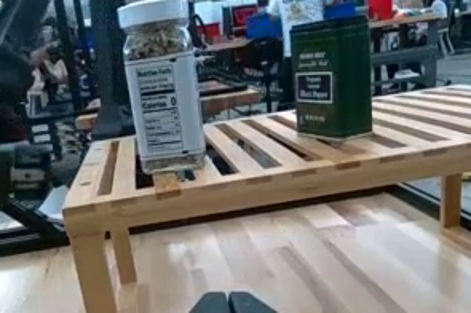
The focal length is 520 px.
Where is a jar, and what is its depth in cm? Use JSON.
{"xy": [160, 69], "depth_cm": 34.5}
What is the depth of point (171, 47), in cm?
34.2
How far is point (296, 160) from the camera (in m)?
0.35
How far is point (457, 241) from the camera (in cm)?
57.1
